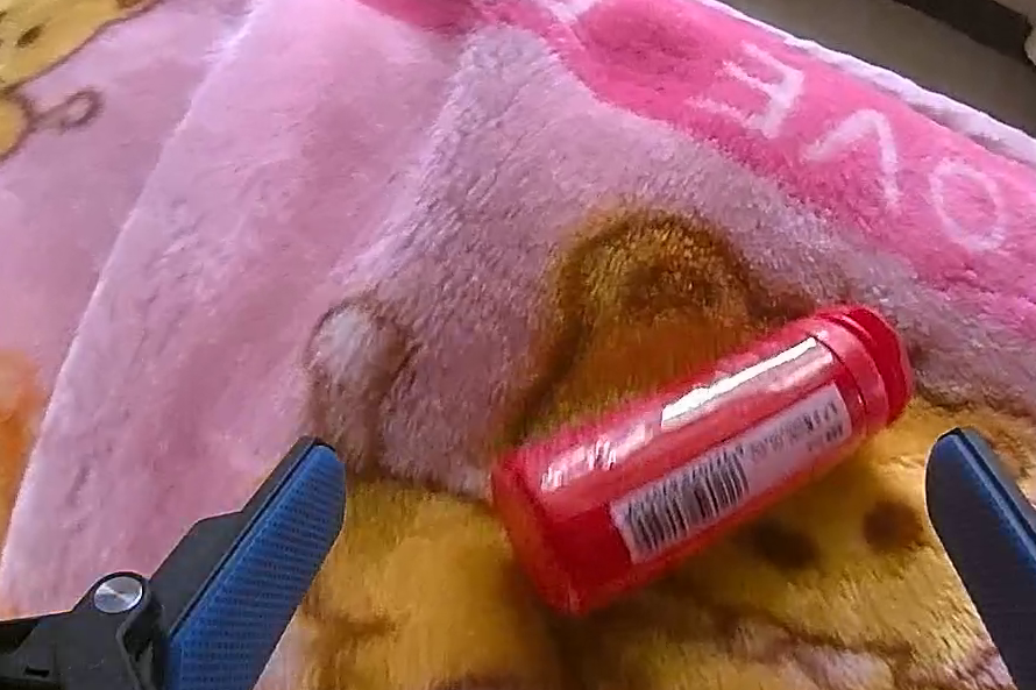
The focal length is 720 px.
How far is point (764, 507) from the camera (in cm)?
13.7
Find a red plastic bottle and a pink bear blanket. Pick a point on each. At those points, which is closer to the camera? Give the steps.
Red plastic bottle: at (702, 459), depth ~ 13.1 cm
Pink bear blanket: at (394, 115), depth ~ 19.0 cm
Depths: 13.1 < 19.0
Closer: red plastic bottle
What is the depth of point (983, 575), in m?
0.09
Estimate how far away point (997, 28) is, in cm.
127.8
